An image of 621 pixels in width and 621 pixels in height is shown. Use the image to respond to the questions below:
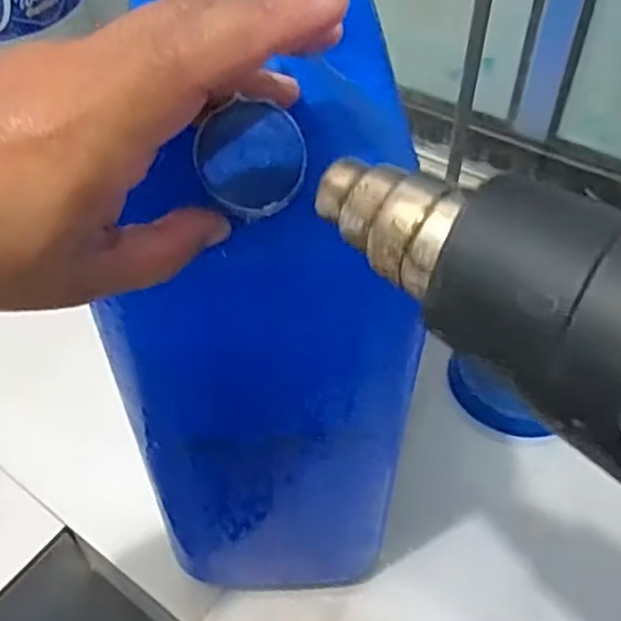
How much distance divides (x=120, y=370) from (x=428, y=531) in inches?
13.32

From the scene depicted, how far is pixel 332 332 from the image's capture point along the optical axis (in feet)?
1.059

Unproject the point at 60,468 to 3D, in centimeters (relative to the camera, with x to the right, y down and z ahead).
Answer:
(-29.3, 18.5, 81.5)

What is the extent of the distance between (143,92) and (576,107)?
0.689 meters

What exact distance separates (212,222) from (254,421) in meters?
0.149

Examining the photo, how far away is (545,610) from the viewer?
1.795 feet

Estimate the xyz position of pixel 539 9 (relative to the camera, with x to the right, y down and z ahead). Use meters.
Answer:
(0.230, -0.304, 0.737)

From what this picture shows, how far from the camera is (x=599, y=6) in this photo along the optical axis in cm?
70.2

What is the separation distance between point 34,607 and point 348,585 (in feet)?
1.102

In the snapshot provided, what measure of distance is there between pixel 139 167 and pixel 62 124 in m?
0.024

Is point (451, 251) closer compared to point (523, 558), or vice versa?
point (451, 251)

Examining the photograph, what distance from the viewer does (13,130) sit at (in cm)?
19.6

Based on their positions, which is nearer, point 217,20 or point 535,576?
point 217,20

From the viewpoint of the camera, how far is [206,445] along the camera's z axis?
1.332 feet

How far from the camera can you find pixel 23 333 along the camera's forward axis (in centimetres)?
78.6

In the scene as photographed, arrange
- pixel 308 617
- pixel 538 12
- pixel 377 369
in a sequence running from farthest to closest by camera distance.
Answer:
pixel 538 12, pixel 308 617, pixel 377 369

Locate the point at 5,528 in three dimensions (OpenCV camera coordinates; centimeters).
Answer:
(-26.0, 18.6, 58.9)

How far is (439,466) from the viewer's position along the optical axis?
0.627 metres

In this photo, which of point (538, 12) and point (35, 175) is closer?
point (35, 175)

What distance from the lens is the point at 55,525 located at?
0.596 metres

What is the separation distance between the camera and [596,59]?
0.735 meters

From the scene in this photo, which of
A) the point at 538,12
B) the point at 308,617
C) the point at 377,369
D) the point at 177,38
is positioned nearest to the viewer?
the point at 177,38

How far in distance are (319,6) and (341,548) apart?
1.379 feet
